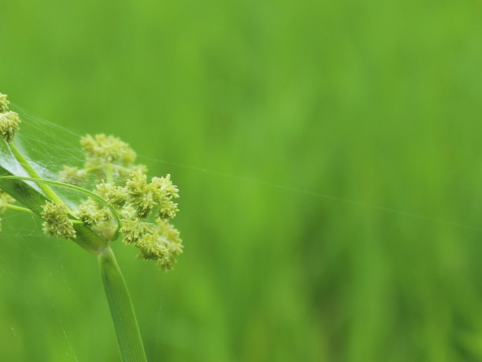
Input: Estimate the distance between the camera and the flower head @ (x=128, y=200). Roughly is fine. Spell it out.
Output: two hundred sixteen millimetres
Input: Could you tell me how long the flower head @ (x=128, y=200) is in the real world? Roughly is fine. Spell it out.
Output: twenty-four millimetres
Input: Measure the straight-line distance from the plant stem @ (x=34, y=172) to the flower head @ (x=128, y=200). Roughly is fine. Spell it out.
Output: eighteen millimetres
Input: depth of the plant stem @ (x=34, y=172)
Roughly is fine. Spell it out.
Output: two hundred twenty-three millimetres
